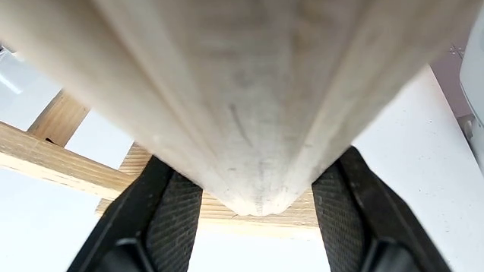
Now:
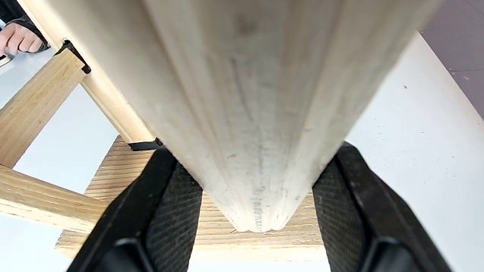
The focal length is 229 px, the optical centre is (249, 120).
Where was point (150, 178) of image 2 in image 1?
on the gripper
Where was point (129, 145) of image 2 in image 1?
hidden
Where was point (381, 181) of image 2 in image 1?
on the gripper
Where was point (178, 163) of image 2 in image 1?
on the gripper
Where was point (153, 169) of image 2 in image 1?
on the gripper
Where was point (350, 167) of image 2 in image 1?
on the gripper
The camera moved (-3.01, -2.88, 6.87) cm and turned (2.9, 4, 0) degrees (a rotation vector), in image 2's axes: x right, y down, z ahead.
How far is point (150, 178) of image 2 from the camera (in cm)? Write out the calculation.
Match in image 1: it moves with the camera, so can't triangulate
Estimated depth: about 6.3 cm
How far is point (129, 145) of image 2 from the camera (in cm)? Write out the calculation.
Match in image 1: hidden, so can't triangulate
Estimated depth: about 24.3 cm
